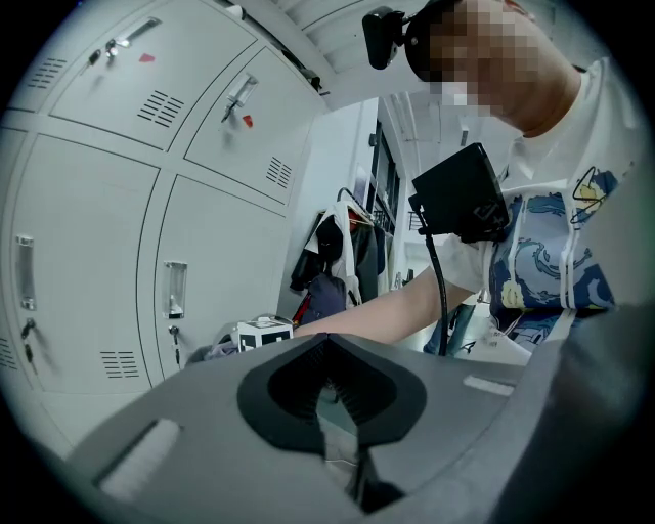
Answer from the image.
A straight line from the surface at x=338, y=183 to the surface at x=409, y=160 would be 4.96 meters long.
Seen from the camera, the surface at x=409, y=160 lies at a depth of 4.51 meters.
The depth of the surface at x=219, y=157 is 0.23 meters.
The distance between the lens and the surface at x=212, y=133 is 0.20 meters.
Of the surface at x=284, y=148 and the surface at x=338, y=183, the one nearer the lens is the surface at x=284, y=148.
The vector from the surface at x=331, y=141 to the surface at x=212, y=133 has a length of 1.40 meters.
